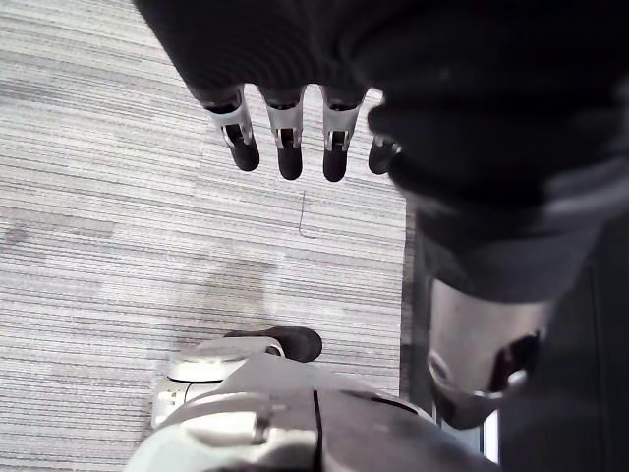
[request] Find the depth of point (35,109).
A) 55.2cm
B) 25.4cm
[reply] A
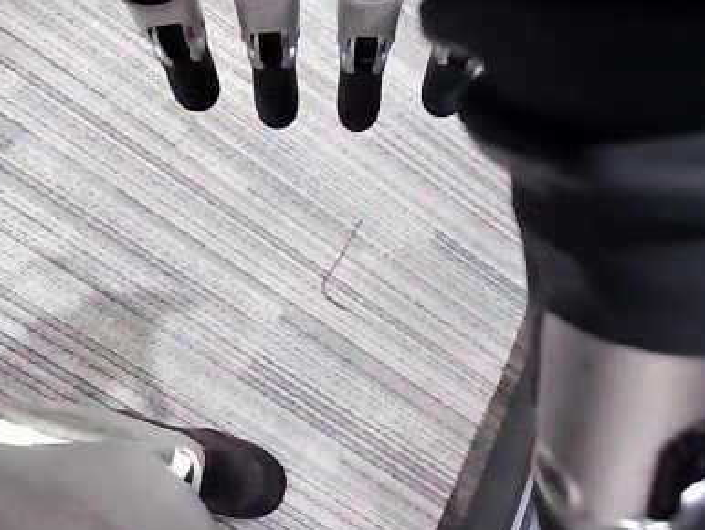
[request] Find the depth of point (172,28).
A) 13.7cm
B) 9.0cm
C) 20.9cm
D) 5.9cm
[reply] A
